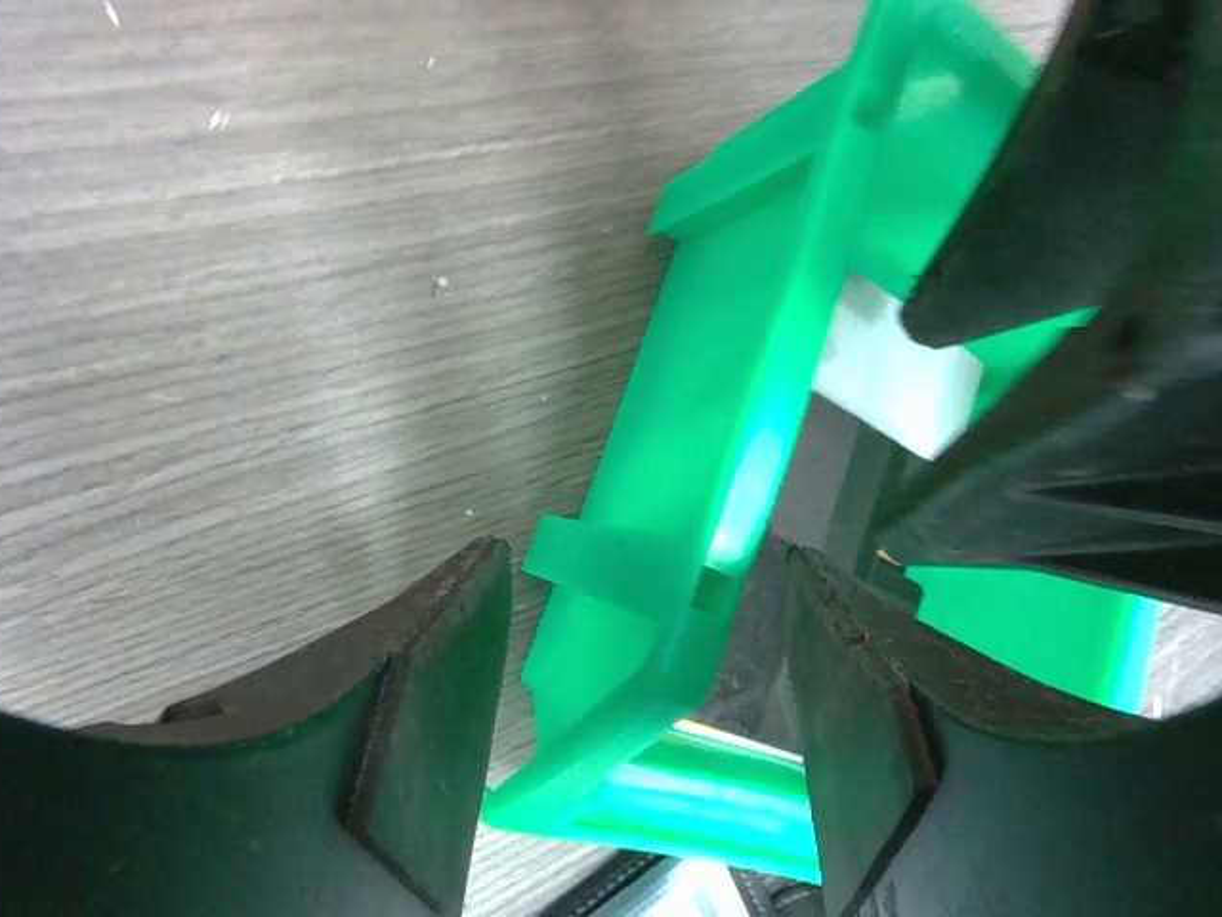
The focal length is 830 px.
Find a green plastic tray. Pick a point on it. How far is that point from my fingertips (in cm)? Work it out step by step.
Where the fingertips would meet: pixel (644, 563), depth ≈ 14.9 cm
Green plastic tray: pixel (823, 199), depth ≈ 14.0 cm
Forward = object depth - fingertip depth = 14.0 - 14.9 = -0.9 cm
Right of the fingertips ≈ 3.1 cm
Down from the fingertips ≈ -6.3 cm
Distance = √(forward² + right² + down²) = √((-0.9)² + 3.1² + (-6.3)²) = 7.1 cm
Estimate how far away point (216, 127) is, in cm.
16.6
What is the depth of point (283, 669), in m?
0.09
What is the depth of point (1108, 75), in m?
0.14
